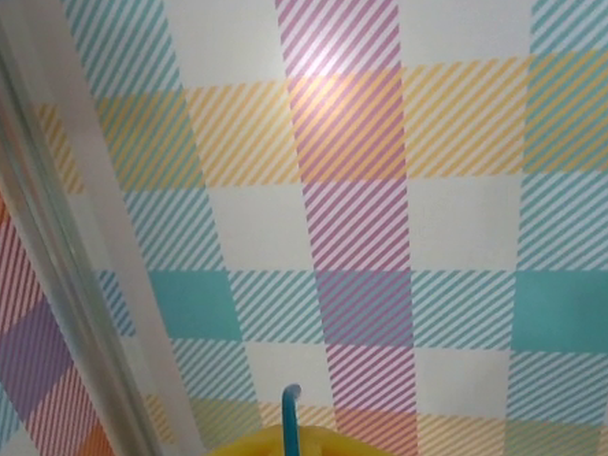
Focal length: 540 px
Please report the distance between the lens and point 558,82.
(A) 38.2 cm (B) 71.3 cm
A
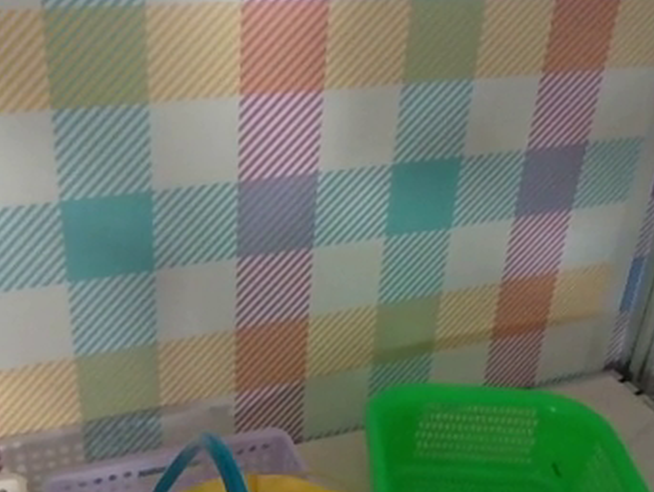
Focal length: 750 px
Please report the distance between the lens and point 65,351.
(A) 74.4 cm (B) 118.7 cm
A
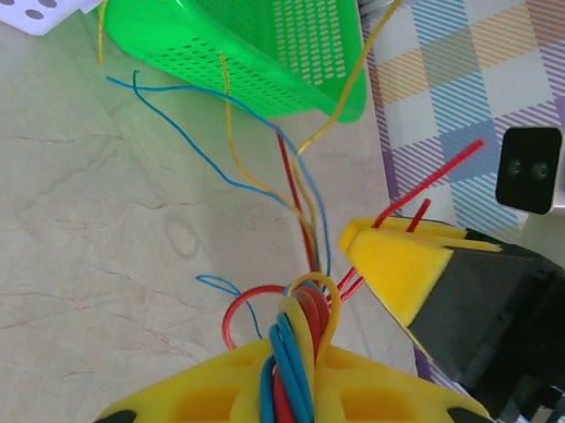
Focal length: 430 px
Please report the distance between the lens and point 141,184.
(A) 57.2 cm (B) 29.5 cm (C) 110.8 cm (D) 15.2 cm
B
